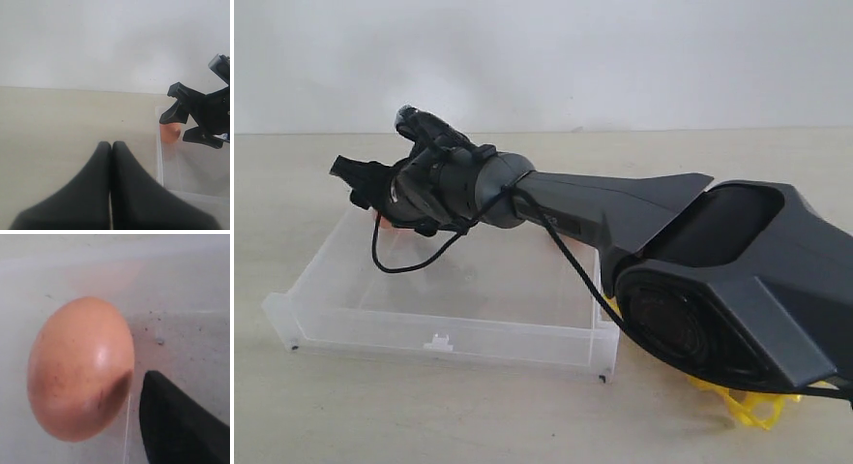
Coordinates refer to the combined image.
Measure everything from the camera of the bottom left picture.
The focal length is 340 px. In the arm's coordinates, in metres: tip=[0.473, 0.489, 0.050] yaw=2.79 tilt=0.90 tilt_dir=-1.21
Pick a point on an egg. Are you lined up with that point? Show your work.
Egg: at (80, 368)
Going straight down, the gripper lands at: (67, 394)
Error right in the image ≈ 0.005 m
Error up in the image ≈ 0.008 m
Image right, in the arm's axes = (cos(yaw), sin(yaw)) = (cos(2.79), sin(2.79)) = (-0.939, 0.344)
Image up, in the arm's axes = (-sin(yaw), cos(yaw)) = (-0.344, -0.939)
Move = error right × image right + error up × image up = 0.005 × (-0.939, 0.344) + 0.008 × (-0.344, -0.939) = (-0.007, -0.006) m
Goal = tip + move = (0.473, 0.489) + (-0.007, -0.006) = (0.466, 0.483) m
Distance to move = √((-0.007)² + (-0.006)²) = 0.009 m
Lined up (within 0.02 m)? 0.009 < 0.02, so yes
